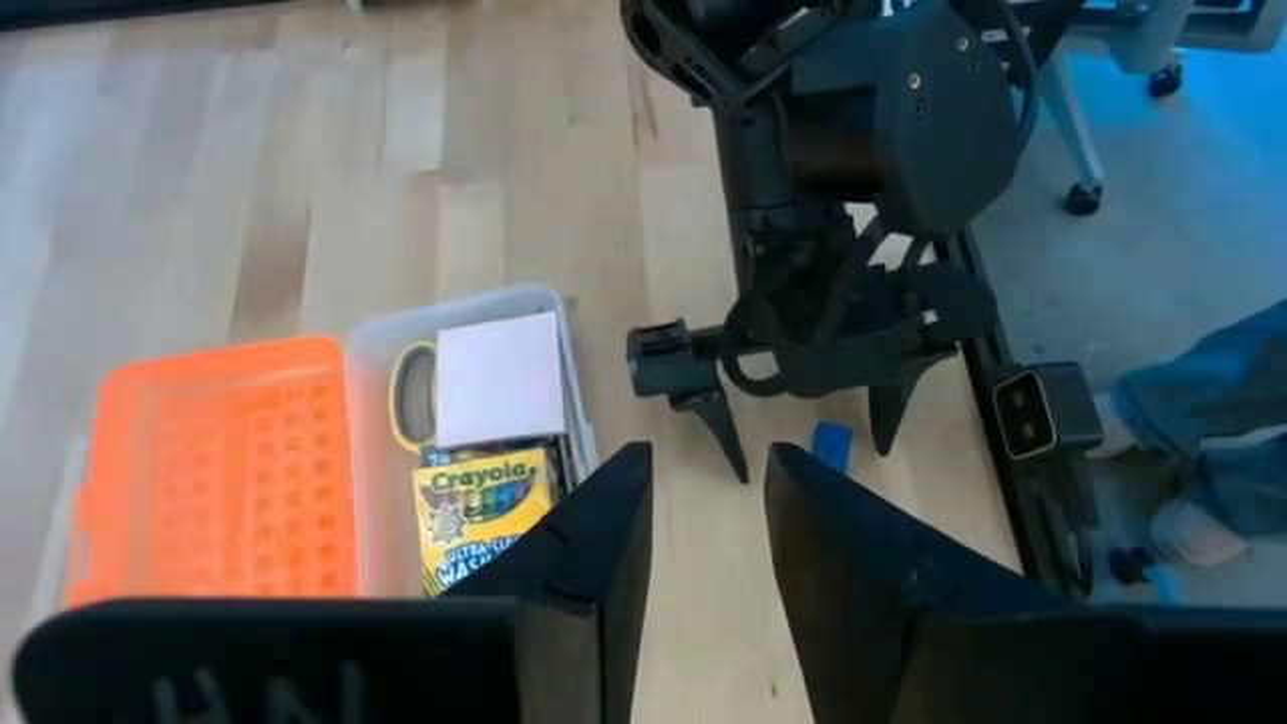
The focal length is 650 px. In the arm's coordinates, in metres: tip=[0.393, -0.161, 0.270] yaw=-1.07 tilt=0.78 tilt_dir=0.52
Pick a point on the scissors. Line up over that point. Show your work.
Scissors: at (413, 393)
Spot straight below the gripper: (683, 612)
Offset right in the picture ≈ -0.163 m
Offset up in the picture ≈ 0.127 m
Picture right, in the arm's axes = (cos(yaw), sin(yaw)) = (cos(-1.07), sin(-1.07)) = (0.480, -0.877)
Picture up, in the arm's axes = (-sin(yaw), cos(yaw)) = (0.877, 0.480)
Move = offset right × picture right + offset up × picture up = -0.163 × (0.480, -0.877) + 0.127 × (0.877, 0.480) = (0.033, 0.204) m
Goal = tip + move = (0.393, -0.161) + (0.033, 0.204) = (0.426, 0.043) m
Distance to move = √(0.033² + 0.204²) = 0.207 m
Lined up already (within 0.02 m)? 0.207 ≥ 0.02, so no
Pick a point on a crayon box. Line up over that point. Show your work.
Crayon box: at (483, 523)
Spot straight below the gripper: (683, 612)
Offset right in the picture ≈ -0.103 m
Offset up in the picture ≈ 0.041 m
Picture right, in the arm's axes = (cos(yaw), sin(yaw)) = (cos(-1.07), sin(-1.07)) = (0.480, -0.877)
Picture up, in the arm's axes = (-sin(yaw), cos(yaw)) = (0.877, 0.480)
Move = offset right × picture right + offset up × picture up = -0.103 × (0.480, -0.877) + 0.041 × (0.877, 0.480) = (-0.013, 0.110) m
Goal = tip + move = (0.393, -0.161) + (-0.013, 0.110) = (0.380, -0.051) m
Distance to move = √((-0.013)² + 0.110²) = 0.111 m
Lined up already (within 0.02 m)? 0.111 ≥ 0.02, so no
